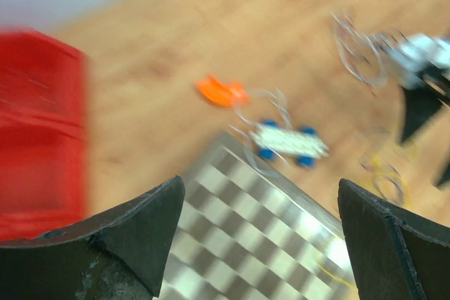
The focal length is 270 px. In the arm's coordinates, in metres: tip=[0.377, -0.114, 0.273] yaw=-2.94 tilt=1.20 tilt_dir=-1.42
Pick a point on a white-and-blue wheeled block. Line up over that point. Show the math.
White-and-blue wheeled block: pixel (289, 141)
Where the gripper would land: (236, 216)
Error right in the image ≈ 0.076 m
Error up in the image ≈ 0.114 m
Image right, in the arm's axes = (cos(yaw), sin(yaw)) = (cos(-2.94), sin(-2.94)) = (-0.980, -0.200)
Image up, in the arm's axes = (-sin(yaw), cos(yaw)) = (0.200, -0.980)
Move = error right * image right + error up * image up = 0.076 * (-0.980, -0.200) + 0.114 * (0.200, -0.980) = (-0.052, -0.127) m
Target = tip + move = (0.377, -0.114) + (-0.052, -0.127) = (0.325, -0.241) m
Distance to move = sqrt((-0.052)^2 + (-0.127)^2) = 0.137 m
Lined up already (within 0.02 m)? 0.137 >= 0.02, so no
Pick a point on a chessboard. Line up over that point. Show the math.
Chessboard: pixel (254, 219)
Where the gripper would land: (236, 216)
Error right in the image ≈ 0.025 m
Error up in the image ≈ -0.003 m
Image right, in the arm's axes = (cos(yaw), sin(yaw)) = (cos(-2.94), sin(-2.94)) = (-0.980, -0.200)
Image up, in the arm's axes = (-sin(yaw), cos(yaw)) = (0.200, -0.980)
Move = error right * image right + error up * image up = 0.025 * (-0.980, -0.200) + (-0.003) * (0.200, -0.980) = (-0.025, -0.002) m
Target = tip + move = (0.377, -0.114) + (-0.025, -0.002) = (0.352, -0.116) m
Distance to move = sqrt((-0.025)^2 + (-0.002)^2) = 0.025 m
Lined up already (within 0.02 m)? 0.025 >= 0.02, so no
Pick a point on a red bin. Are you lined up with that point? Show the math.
Red bin: pixel (35, 132)
Where the gripper would land: (236, 216)
Error right in the image ≈ -0.259 m
Error up in the image ≈ 0.098 m
Image right, in the arm's axes = (cos(yaw), sin(yaw)) = (cos(-2.94), sin(-2.94)) = (-0.980, -0.200)
Image up, in the arm's axes = (-sin(yaw), cos(yaw)) = (0.200, -0.980)
Move = error right * image right + error up * image up = -0.259 * (-0.980, -0.200) + 0.098 * (0.200, -0.980) = (0.273, -0.044) m
Target = tip + move = (0.377, -0.114) + (0.273, -0.044) = (0.650, -0.158) m
Distance to move = sqrt(0.273^2 + (-0.044)^2) = 0.277 m
Lined up (within 0.02 m)? 0.277 >= 0.02, so no
